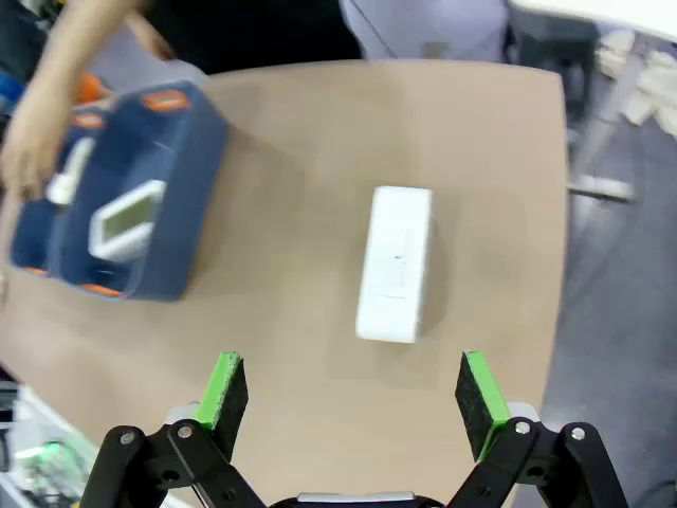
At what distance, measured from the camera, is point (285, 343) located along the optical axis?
0.401 m

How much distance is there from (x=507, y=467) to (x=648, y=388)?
4.001 ft

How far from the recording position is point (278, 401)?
0.389 metres

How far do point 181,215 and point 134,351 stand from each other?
0.209 m

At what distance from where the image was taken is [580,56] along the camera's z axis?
90.4 cm

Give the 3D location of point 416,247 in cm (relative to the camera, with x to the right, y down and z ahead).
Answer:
(6.2, -1.2, 30.6)

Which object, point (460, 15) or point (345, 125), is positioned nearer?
point (345, 125)

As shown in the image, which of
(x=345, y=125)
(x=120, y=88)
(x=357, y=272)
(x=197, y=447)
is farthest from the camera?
(x=120, y=88)

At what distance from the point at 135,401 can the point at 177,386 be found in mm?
84

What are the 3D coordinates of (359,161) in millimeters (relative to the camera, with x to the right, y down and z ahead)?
(22, -113, 422)

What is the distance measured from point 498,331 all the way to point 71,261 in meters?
0.547

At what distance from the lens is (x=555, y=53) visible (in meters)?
0.907

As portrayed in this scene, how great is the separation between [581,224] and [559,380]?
475mm

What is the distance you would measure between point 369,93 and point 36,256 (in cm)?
63.8

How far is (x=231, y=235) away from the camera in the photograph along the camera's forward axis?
1.488ft

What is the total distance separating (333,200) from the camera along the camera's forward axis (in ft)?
1.380

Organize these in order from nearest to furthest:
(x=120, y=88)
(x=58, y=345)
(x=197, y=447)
(x=197, y=447) → (x=58, y=345) → (x=120, y=88)

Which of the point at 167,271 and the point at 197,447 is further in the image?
the point at 167,271

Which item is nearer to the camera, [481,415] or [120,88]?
[481,415]

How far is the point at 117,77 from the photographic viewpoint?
79.98 inches

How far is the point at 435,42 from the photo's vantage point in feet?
4.473

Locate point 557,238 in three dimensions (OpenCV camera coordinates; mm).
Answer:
(218, -23, 339)

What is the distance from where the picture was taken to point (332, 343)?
386 millimetres
